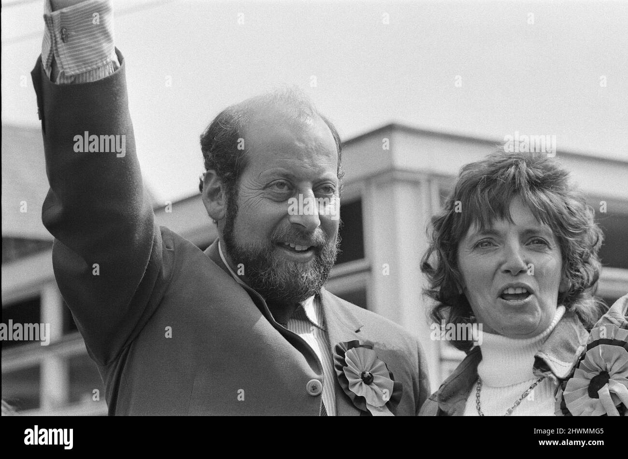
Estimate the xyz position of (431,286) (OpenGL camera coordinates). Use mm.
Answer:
(363, -178, -2717)

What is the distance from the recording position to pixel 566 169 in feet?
8.55

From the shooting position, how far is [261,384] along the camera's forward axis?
2.37 metres

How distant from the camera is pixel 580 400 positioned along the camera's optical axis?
2.35 meters

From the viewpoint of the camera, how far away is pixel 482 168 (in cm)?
257

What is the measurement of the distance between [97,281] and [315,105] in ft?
2.72

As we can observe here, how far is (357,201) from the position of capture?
3.00 meters

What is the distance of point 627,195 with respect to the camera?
2.90 meters

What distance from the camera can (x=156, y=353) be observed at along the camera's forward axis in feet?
7.86

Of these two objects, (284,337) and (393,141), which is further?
(393,141)

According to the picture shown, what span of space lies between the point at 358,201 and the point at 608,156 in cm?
83

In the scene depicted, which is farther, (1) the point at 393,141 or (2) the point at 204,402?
(1) the point at 393,141

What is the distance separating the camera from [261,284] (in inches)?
98.0

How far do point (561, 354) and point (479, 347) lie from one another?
0.26m

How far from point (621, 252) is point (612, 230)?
0.28ft

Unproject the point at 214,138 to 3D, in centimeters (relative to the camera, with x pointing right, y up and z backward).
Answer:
(-30, 27, -260)

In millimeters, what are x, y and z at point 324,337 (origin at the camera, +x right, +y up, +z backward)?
(30, -314, -2551)

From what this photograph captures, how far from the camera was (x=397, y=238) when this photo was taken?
9.55 ft
